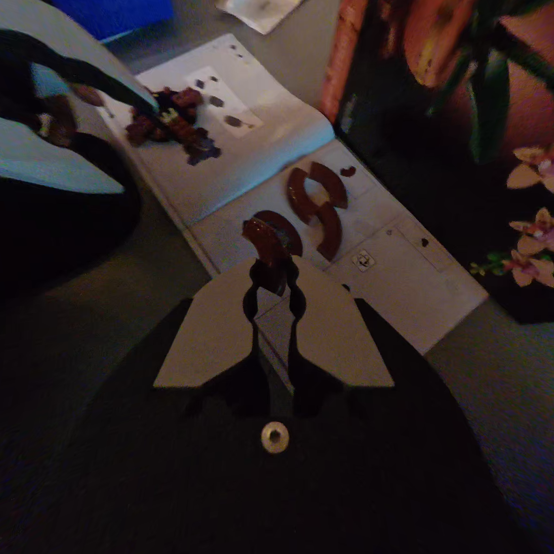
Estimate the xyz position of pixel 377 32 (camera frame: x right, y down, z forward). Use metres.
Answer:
(0.066, -0.161, 0.153)

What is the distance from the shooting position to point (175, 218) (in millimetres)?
203

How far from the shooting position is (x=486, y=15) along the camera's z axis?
0.109 m

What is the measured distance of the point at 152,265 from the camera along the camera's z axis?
0.194 m

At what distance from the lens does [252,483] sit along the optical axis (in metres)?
0.043

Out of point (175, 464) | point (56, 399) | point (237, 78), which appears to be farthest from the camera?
point (237, 78)

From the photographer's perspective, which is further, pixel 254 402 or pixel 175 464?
pixel 254 402

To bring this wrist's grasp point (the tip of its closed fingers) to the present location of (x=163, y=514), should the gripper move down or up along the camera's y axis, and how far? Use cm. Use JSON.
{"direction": "down", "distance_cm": 5.1}

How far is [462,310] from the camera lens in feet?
0.609

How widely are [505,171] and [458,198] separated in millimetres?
32

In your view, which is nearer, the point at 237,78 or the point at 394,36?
the point at 394,36

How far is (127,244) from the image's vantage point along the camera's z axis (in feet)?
0.653

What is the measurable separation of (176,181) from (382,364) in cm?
22.5

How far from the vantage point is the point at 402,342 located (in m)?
0.076

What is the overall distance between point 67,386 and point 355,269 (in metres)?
0.234

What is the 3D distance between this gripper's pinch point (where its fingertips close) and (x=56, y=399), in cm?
18.3

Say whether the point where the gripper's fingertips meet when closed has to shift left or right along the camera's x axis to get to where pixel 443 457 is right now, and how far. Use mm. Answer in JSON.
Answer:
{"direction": "right", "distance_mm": 37}

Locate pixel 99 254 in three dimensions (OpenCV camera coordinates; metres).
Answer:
(-0.149, -0.019, 0.195)

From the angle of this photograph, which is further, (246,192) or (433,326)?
(246,192)

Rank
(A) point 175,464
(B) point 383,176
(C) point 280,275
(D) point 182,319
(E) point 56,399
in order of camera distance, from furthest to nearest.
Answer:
(B) point 383,176, (E) point 56,399, (C) point 280,275, (D) point 182,319, (A) point 175,464

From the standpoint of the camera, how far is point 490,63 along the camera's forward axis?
116 millimetres

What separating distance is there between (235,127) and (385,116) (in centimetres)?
14.0

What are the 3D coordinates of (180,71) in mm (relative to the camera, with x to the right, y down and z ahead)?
(-107, -228, 258)

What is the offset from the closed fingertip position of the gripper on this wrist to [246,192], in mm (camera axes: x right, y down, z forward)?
(-27, -67, 71)

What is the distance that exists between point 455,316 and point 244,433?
0.200 m

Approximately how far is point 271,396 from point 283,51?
0.362m

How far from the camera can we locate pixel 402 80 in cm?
15.5
